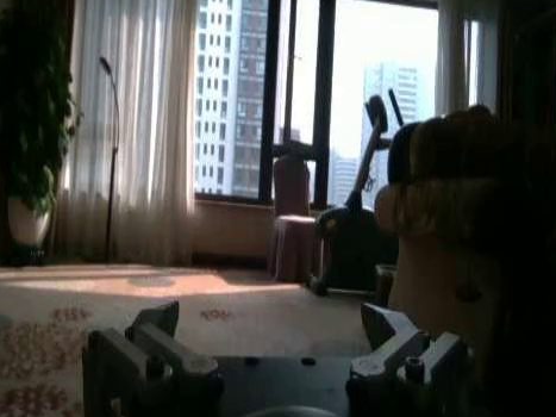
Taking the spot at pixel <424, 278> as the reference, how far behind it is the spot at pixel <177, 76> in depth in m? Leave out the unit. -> 1.73
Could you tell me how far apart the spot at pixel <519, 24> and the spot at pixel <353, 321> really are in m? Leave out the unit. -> 3.16
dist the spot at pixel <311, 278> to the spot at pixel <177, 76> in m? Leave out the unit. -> 1.93
